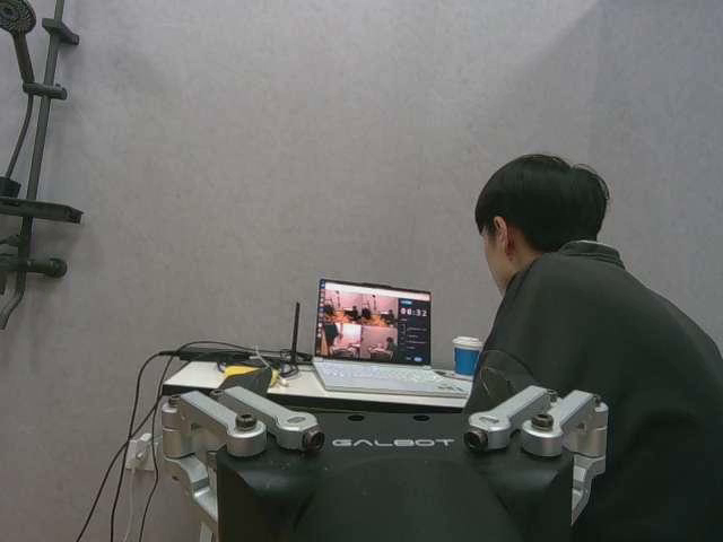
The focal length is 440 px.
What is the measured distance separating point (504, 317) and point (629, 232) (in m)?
1.069

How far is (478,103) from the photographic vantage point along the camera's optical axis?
1.592 meters

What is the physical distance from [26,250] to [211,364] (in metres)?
0.701

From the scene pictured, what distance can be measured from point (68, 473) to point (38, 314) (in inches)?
19.86

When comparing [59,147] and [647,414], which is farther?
[59,147]

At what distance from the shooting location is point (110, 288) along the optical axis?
4.582ft

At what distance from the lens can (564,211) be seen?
68.2 centimetres

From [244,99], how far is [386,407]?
110.2 centimetres

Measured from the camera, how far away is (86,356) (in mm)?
1379

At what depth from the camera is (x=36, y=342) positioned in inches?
53.55

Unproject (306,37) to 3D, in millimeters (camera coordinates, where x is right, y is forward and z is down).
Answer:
(-169, 1510, -811)

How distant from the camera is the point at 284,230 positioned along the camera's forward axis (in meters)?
1.480

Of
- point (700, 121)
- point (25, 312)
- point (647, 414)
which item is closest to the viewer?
point (647, 414)

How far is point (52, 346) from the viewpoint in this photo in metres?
1.366

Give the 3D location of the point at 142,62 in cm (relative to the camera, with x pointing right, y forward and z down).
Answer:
(-69.6, 143.2, -69.0)

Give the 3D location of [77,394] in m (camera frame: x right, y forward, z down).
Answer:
(-0.872, 1.372, 0.380)

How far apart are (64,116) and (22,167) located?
20.6cm

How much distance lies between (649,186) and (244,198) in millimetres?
1272

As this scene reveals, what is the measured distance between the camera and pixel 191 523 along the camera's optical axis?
135.1 centimetres

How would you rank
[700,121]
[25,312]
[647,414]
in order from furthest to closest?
[25,312] → [700,121] → [647,414]

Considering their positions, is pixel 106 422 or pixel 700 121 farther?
pixel 106 422

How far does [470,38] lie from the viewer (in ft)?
5.233

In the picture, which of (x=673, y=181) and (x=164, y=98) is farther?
(x=164, y=98)
